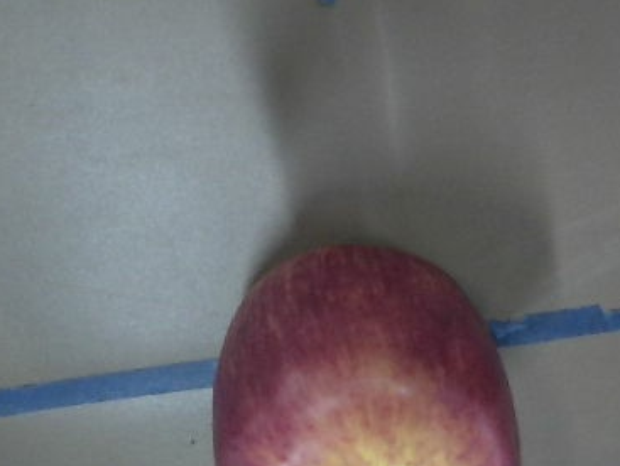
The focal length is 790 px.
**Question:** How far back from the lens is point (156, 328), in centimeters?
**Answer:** 22.3

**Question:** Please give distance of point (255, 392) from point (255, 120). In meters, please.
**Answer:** 0.067

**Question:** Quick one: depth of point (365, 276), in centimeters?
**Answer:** 18.5

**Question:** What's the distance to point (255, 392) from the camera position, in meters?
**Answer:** 0.170

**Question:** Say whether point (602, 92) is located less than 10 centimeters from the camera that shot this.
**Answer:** No.

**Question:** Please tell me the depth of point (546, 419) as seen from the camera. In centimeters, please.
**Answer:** 23.5

